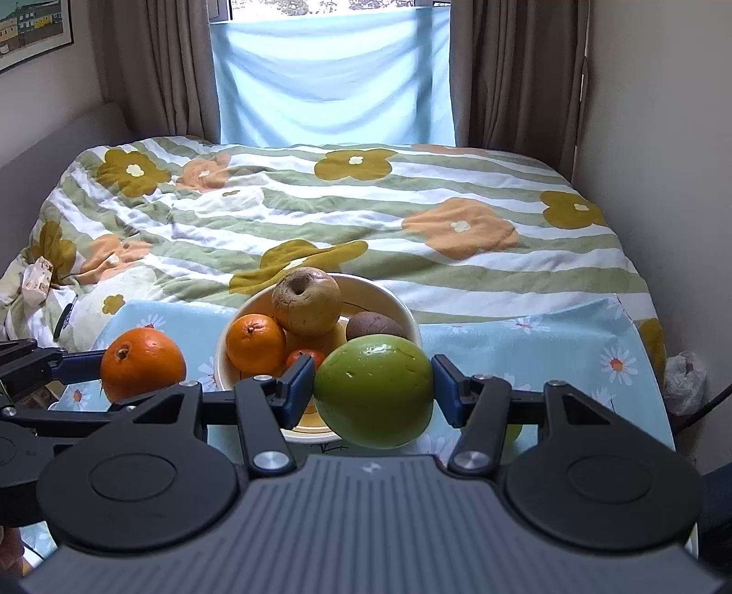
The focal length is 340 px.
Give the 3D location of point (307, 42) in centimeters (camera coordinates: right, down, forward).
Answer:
(-27.5, -105.1, 120.8)

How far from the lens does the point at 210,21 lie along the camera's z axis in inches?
43.15

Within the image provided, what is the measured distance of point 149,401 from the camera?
0.243 ft

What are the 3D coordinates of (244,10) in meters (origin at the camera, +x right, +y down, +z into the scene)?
(-0.582, -1.258, 1.116)

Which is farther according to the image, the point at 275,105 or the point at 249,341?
the point at 275,105

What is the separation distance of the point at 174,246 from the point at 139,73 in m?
1.06

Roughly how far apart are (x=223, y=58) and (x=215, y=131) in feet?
1.24

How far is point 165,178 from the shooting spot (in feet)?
3.61

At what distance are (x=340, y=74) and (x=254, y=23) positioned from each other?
488 millimetres

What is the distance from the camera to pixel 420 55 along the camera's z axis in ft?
4.01

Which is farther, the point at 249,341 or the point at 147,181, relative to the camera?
the point at 147,181

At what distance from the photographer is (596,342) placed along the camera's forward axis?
32.9cm

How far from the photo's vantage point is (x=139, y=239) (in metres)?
0.87

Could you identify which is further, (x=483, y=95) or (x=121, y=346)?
(x=483, y=95)

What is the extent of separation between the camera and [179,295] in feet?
2.21

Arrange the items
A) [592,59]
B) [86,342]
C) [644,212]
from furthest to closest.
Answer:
[592,59] → [644,212] → [86,342]

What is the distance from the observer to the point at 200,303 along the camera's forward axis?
25.32 inches

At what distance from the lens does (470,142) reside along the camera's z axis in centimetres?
136.1

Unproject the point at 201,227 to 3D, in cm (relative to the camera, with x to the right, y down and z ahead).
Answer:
(-48.2, -15.8, 88.7)

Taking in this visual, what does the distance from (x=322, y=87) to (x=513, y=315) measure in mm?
1294

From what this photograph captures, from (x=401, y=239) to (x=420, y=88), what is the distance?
95.4cm

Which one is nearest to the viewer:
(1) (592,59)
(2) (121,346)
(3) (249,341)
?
(2) (121,346)

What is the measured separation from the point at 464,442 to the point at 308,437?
20.4 centimetres
